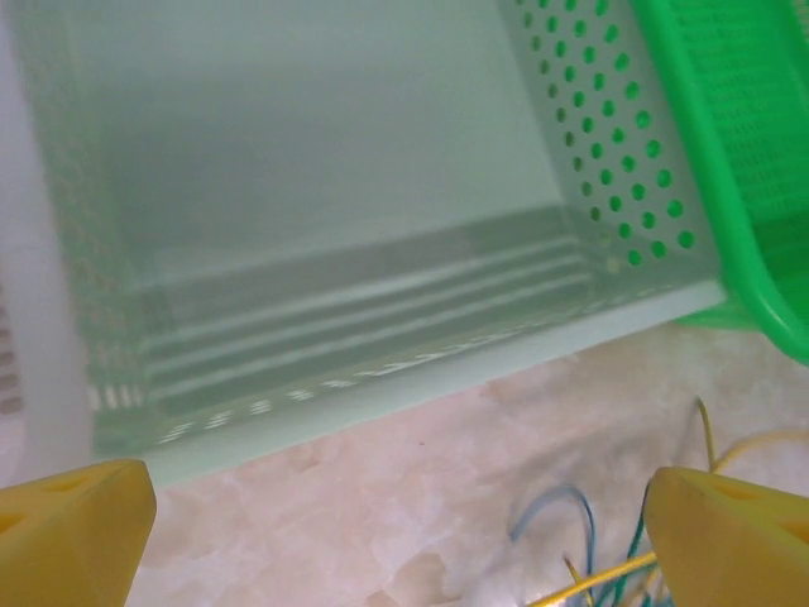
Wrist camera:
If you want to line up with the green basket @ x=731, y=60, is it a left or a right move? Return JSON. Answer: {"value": "right"}
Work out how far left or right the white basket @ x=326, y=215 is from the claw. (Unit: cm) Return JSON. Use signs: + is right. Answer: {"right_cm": -3.6}
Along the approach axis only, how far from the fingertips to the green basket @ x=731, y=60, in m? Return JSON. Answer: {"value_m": 0.313}
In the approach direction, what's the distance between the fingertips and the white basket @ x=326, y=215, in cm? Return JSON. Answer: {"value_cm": 17.3}
